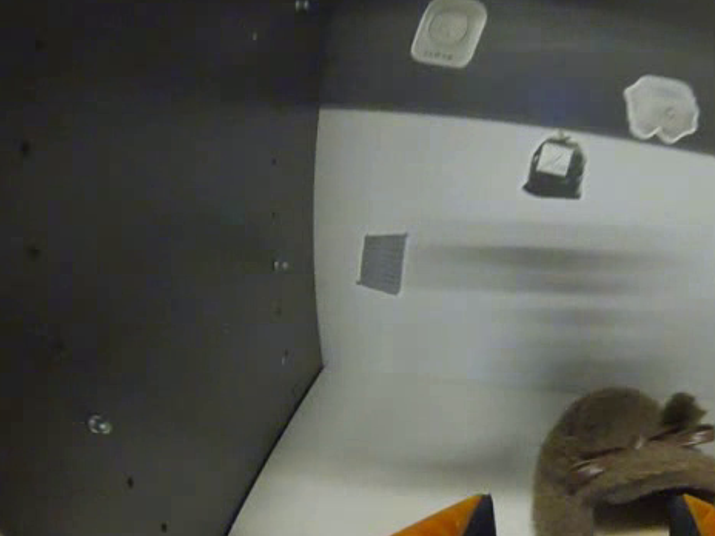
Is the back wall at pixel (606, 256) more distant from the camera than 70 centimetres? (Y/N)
N

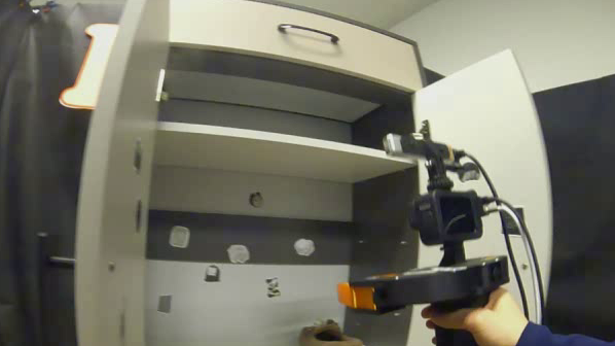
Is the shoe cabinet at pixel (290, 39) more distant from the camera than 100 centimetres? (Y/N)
N

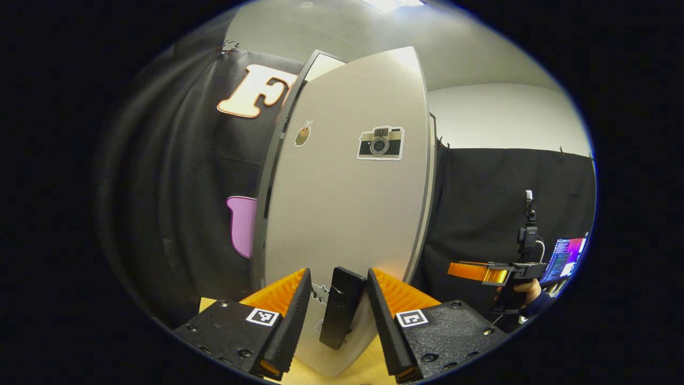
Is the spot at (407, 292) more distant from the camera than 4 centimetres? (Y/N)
Y

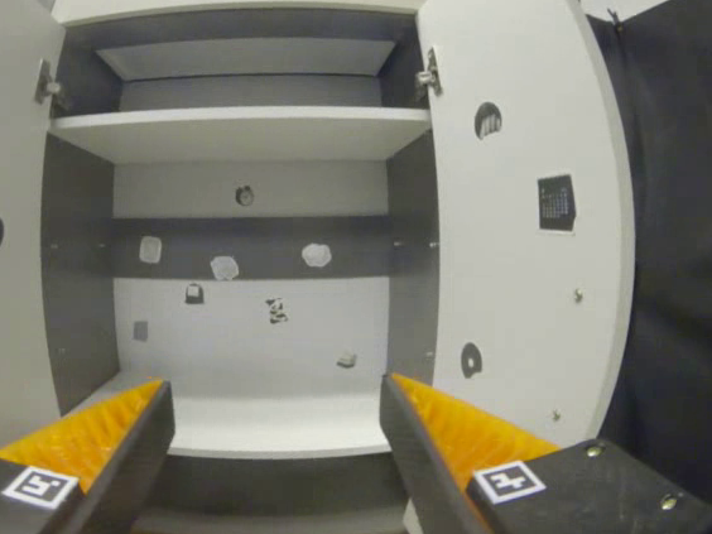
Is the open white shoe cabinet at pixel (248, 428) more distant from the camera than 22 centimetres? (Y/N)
Y

